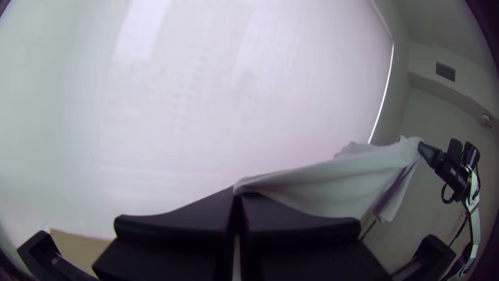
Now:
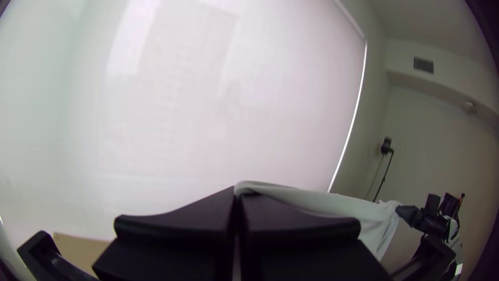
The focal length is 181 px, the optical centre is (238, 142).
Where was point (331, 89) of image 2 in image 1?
[360, 86]
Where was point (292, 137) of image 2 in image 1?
[318, 134]
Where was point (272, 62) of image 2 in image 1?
[305, 50]
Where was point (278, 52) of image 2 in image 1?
[312, 39]
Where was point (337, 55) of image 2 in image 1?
[367, 50]
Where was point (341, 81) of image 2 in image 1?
[369, 79]
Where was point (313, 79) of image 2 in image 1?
[344, 73]
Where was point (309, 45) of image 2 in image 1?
[342, 36]
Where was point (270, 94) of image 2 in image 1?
[301, 86]
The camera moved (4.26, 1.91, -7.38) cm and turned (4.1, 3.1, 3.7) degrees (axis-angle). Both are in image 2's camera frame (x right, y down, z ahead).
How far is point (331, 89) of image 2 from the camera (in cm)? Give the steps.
Match in image 1: (360, 86)
Lens distortion: too large to triangulate
Estimated depth ≈ 77.7 cm
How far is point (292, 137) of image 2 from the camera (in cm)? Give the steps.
Match in image 1: (318, 134)
Lens distortion: too large to triangulate
Estimated depth ≈ 72.5 cm
